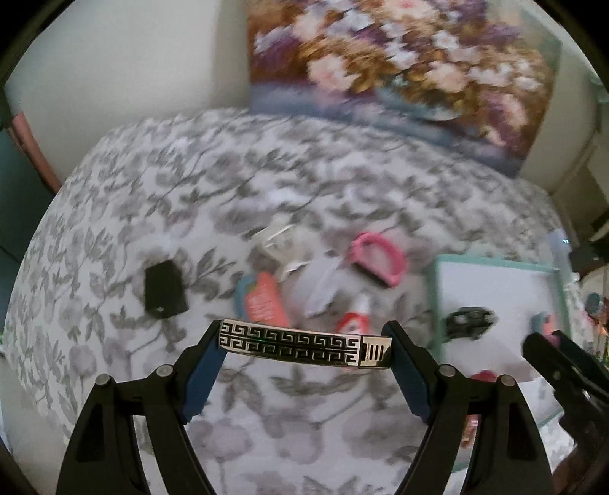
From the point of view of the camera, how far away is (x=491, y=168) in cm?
34.6

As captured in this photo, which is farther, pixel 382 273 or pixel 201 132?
pixel 201 132

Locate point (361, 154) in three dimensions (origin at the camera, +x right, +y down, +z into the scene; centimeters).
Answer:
(8.9, -16.5, 32.8)

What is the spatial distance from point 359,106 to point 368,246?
0.907ft

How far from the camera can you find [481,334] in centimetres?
19.4

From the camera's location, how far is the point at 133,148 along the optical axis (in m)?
0.363

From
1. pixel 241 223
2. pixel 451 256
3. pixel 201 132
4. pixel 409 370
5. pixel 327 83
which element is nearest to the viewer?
pixel 409 370

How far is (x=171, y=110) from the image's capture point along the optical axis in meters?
0.440

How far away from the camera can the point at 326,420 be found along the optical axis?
0.174 meters

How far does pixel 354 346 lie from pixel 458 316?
15.2cm

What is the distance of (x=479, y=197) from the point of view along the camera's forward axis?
300 millimetres

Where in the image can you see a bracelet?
(297, 343)

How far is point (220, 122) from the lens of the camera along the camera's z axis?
14.92 inches

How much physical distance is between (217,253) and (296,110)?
311 mm

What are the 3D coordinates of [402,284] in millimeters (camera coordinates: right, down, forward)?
(106, 25, 234)

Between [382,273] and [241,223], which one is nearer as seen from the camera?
[382,273]

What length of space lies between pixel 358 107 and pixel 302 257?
1.004 feet

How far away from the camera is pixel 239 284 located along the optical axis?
0.214 meters
